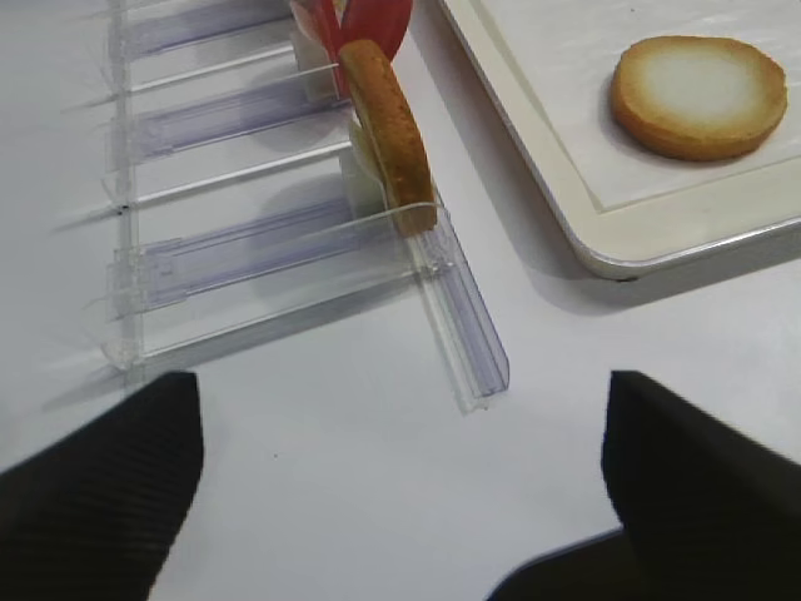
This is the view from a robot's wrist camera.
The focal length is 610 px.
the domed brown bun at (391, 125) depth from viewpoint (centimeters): 26.6
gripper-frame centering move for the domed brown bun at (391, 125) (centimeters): left 0.4; up 3.2
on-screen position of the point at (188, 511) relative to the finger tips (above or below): below
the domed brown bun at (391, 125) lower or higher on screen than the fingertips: higher
